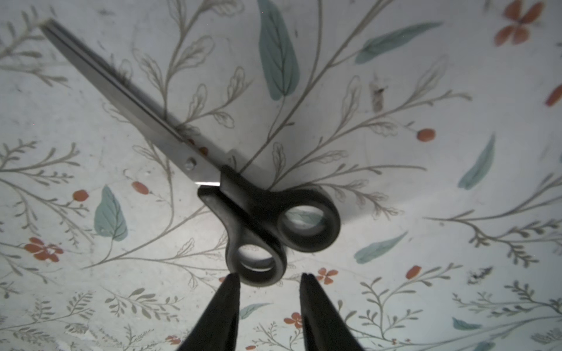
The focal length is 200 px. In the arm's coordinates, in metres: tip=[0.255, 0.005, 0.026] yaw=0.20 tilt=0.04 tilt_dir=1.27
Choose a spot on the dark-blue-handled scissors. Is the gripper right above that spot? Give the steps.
Dark-blue-handled scissors: pixel (258, 215)
Spot straight below the gripper: (273, 261)
Error right in the image ~ -0.007 m
Error up in the image ~ 0.030 m
Image right, in the arm's axes = (cos(yaw), sin(yaw)) = (cos(0.20), sin(0.20)) = (0.980, 0.199)
Image up, in the arm's axes = (-sin(yaw), cos(yaw)) = (-0.199, 0.980)
Move = error right * image right + error up * image up = -0.007 * (0.980, 0.199) + 0.030 * (-0.199, 0.980) = (-0.013, 0.028) m
New position = tip + move = (0.255, 0.005) + (-0.013, 0.028) = (0.242, 0.033) m
Length of the move = sqrt((-0.013)**2 + 0.028**2) = 0.031 m
Lined up (within 0.02 m)? 0.031 >= 0.02, so no
